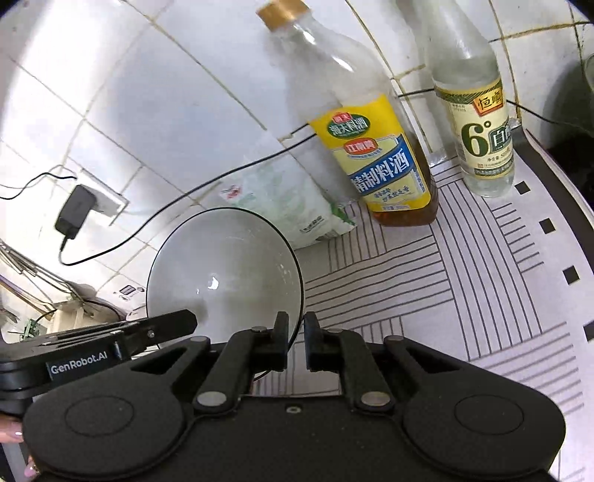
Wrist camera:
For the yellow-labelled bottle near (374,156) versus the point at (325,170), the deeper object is the point at (325,170).
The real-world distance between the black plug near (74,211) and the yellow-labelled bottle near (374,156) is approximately 0.381 m.
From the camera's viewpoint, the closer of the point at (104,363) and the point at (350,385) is the point at (350,385).
